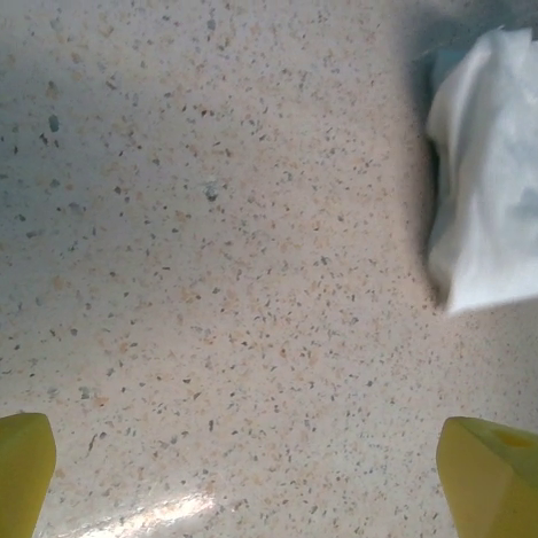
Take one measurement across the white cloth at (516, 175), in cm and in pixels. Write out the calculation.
Actual size ≈ 15.2 cm
Edge pixels: (516, 31), (516, 301)
Size in pixels = 301 − 31 = 270 px
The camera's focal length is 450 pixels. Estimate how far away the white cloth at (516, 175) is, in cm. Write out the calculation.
Depth = focal length × actual size ÷ size in pixels = 450 × 15.2 ÷ 270 = 25.3 cm
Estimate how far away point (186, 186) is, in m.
0.17
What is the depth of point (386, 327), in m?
0.25
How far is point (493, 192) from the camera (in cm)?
24.4
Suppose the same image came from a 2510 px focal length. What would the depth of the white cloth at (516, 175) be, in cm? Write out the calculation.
Depth = focal length × actual size ÷ size in pixels = 2510 × 15.2 ÷ 270 = 141.3 cm
